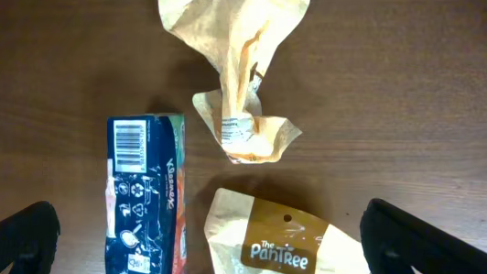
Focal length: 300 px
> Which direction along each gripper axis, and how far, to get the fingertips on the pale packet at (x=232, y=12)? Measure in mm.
13 mm to the right, 35 mm up, 210 mm forward
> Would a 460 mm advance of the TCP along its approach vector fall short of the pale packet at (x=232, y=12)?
nope
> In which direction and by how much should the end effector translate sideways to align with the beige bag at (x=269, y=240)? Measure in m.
0.048 m to the right
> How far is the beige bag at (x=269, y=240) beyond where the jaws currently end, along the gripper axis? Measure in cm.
12.6 cm
